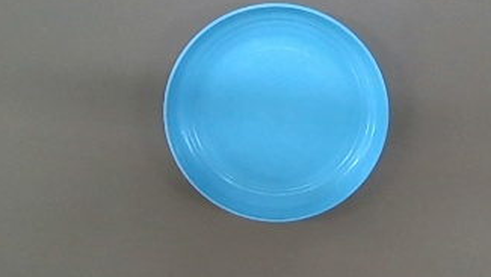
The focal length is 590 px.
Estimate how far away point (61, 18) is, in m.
0.518
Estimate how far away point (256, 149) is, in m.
0.538
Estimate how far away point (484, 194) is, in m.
0.556
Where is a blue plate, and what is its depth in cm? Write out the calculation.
Position in the image: (277, 103)
Edge pixels: (163, 112), (387, 112)
Span in pixels = 387 - 163 = 224 px
Physical span: about 19.7 cm
Distance = focal length * physical span / span in pixels = 590 * 19.7 / 224 = 51.9 cm
